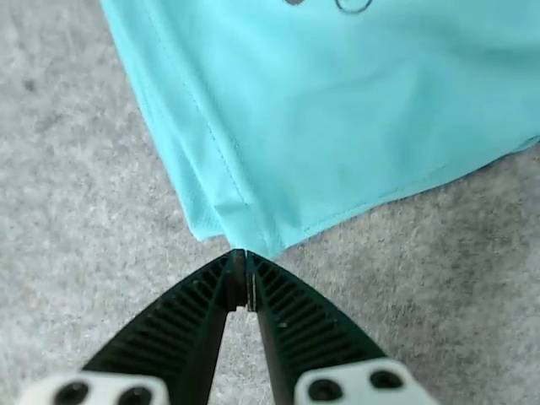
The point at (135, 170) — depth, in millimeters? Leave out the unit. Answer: 155
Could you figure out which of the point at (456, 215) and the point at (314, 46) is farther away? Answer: point at (456, 215)
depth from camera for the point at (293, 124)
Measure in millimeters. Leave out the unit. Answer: 148
